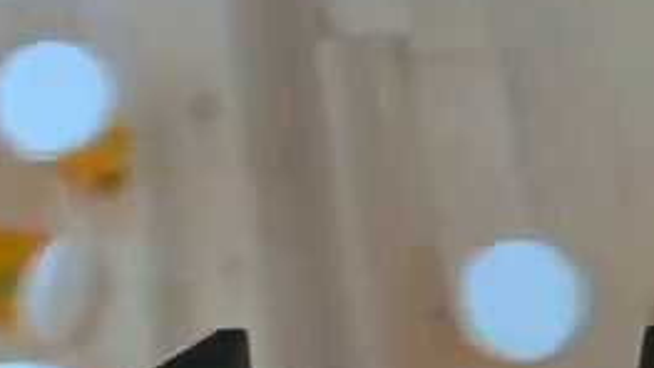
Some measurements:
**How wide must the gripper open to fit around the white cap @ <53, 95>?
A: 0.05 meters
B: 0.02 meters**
A: 0.05 meters

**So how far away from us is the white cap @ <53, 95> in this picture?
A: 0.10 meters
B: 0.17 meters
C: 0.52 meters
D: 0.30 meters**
D: 0.30 meters

